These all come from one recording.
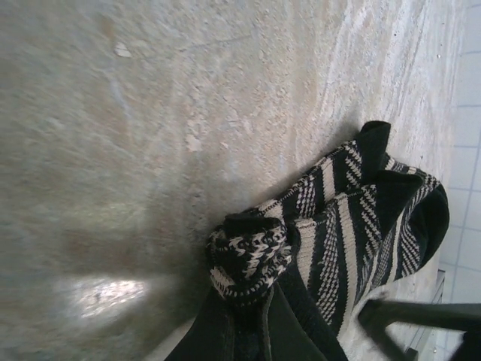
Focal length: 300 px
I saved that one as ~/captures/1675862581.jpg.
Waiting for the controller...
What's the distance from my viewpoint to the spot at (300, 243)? approx. 0.115 m
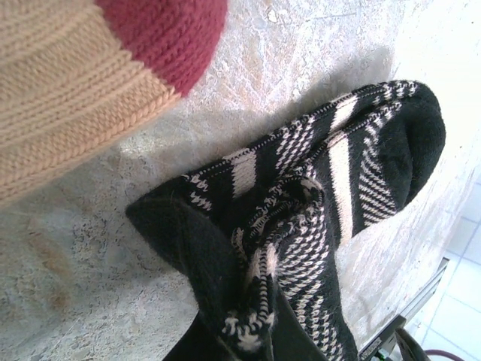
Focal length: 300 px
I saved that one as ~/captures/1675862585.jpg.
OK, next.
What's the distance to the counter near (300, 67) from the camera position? approx. 0.106 m
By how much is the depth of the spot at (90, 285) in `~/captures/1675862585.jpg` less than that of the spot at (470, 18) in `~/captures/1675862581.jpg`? 0.303 m
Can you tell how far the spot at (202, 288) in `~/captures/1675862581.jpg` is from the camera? approx. 0.096 m
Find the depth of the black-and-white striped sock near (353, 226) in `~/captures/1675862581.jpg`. approx. 0.144 m
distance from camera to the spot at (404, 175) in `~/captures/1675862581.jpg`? approx. 0.156 m
